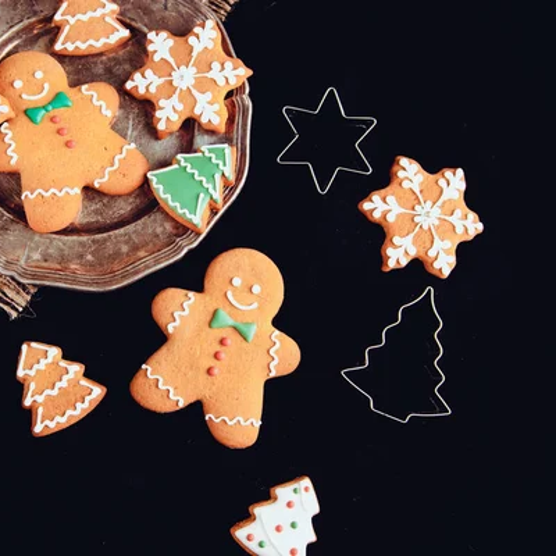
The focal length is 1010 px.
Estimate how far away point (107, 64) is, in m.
0.586
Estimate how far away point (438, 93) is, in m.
0.608
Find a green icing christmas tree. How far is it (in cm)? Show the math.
Pixel: (193, 184)
Edge pixels: (167, 211), (231, 148)
Span in pixels = √((231 - 167)² + (211 - 148)²) = 90 px
Physical span ≈ 5.0 cm
Distance from the camera = focal length · physical span / span in pixels = 1010 · 5.0 / 90 = 56.1 cm
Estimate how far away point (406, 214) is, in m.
0.589
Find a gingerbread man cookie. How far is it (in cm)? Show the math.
Pixel: (220, 346)
Edge pixels: (209, 428), (253, 250)
Span in pixels = √((253 - 209)² + (428 - 250)²) = 183 px
Physical span ≈ 10.3 cm
Distance from the camera = focal length · physical span / span in pixels = 1010 · 10.3 / 183 = 56.8 cm
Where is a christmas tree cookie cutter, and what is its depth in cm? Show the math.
Pixel: (434, 363)
Edge pixels: (395, 420), (427, 287)
Span in pixels = √((427 - 395)² + (420 - 287)²) = 137 px
Physical span ≈ 8.0 cm
Distance from the camera = focal length · physical span / span in pixels = 1010 · 8.0 / 137 = 59.0 cm
